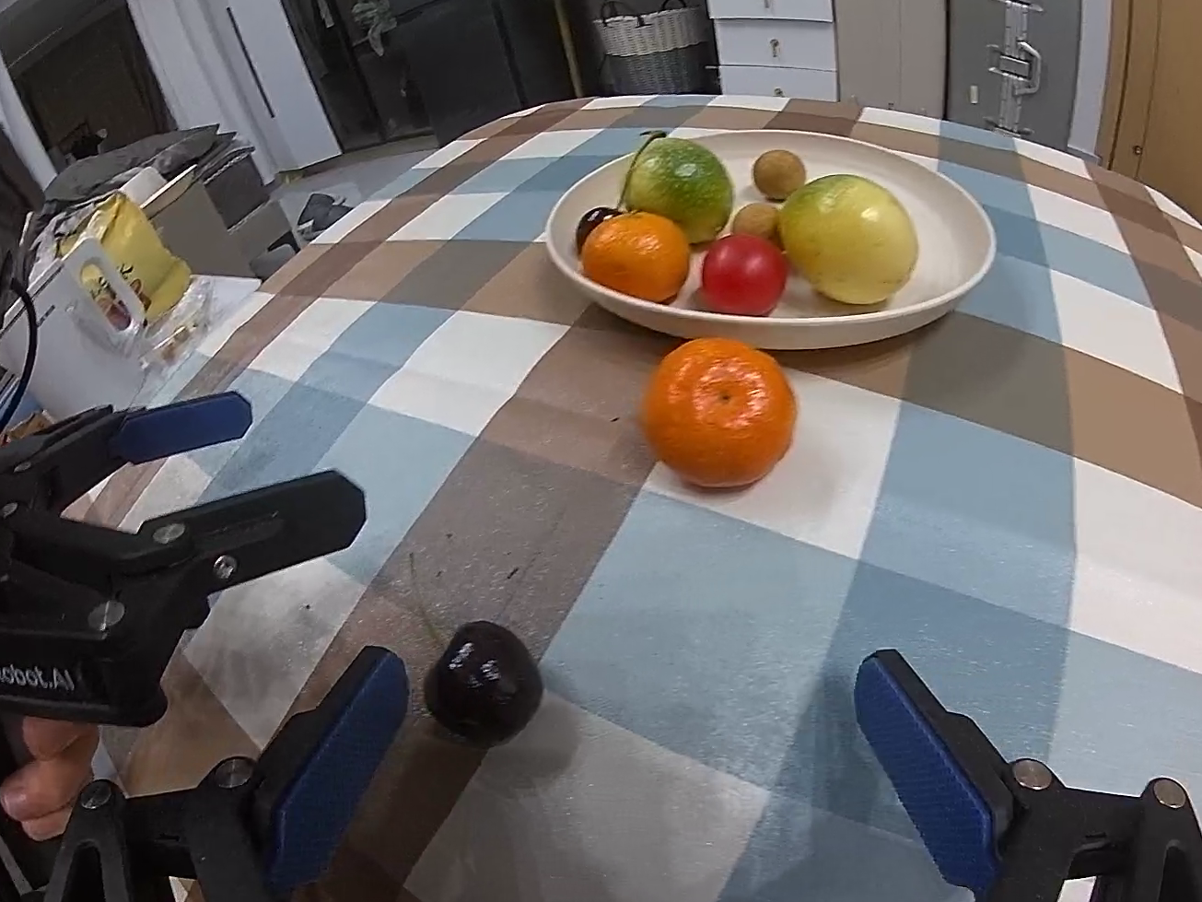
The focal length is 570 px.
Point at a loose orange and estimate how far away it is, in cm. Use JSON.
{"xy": [717, 410], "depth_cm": 16.8}
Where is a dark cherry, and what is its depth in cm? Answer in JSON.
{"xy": [482, 682], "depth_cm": 13.8}
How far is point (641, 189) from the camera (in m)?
0.25
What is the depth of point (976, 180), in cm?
31.5
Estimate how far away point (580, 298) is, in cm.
28.2
